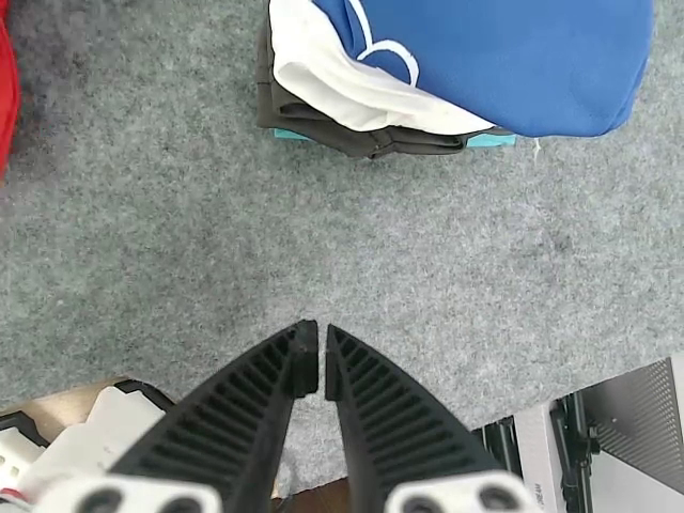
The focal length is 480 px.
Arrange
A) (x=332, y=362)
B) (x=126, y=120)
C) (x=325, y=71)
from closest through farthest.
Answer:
(x=332, y=362)
(x=325, y=71)
(x=126, y=120)

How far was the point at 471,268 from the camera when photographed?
290 mm

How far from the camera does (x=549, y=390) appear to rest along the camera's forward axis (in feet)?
1.04

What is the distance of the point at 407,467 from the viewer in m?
0.08

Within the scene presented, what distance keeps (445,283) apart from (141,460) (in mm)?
225

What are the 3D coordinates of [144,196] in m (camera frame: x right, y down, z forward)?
(-0.099, -0.029, 0.231)

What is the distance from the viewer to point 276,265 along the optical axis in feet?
0.83

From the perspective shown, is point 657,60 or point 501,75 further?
point 657,60

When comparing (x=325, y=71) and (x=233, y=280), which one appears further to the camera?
(x=233, y=280)

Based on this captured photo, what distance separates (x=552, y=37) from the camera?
0.19 metres

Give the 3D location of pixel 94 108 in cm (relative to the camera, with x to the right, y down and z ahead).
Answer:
(-11.8, -6.8, 22.1)

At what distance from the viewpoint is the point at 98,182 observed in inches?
8.86

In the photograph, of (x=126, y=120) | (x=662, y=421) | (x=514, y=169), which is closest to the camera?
(x=126, y=120)

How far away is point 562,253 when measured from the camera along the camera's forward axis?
308 millimetres

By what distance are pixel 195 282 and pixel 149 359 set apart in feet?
0.14

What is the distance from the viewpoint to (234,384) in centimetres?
10.5

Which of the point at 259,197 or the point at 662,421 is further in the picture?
the point at 662,421

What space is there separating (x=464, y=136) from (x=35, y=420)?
24.8cm

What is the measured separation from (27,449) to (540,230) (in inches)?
11.76

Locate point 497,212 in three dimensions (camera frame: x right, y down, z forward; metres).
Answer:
(0.087, -0.027, 0.290)

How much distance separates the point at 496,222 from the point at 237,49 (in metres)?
0.17

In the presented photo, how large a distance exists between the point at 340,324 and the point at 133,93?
0.15 m

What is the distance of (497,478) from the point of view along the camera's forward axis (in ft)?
0.26
